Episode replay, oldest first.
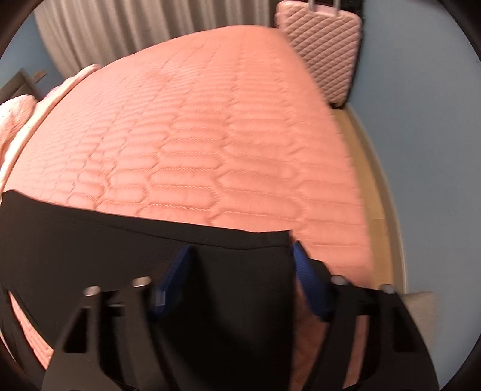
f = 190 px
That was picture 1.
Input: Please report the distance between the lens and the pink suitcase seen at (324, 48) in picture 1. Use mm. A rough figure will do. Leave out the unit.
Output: 705
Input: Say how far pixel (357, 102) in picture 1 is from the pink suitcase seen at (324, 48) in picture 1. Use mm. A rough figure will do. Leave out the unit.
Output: 374
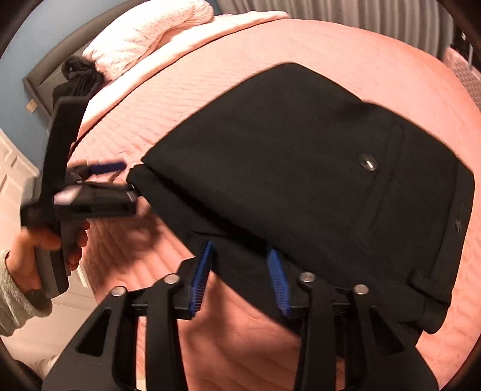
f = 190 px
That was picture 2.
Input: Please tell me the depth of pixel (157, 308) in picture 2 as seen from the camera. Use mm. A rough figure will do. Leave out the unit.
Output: 60
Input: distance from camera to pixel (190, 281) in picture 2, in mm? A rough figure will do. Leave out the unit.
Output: 80
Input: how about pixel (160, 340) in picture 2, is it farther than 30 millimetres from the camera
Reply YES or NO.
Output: YES
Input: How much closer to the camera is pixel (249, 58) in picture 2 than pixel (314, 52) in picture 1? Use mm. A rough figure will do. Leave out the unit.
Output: 313
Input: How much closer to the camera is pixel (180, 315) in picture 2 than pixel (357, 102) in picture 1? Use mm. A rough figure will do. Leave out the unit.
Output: 774
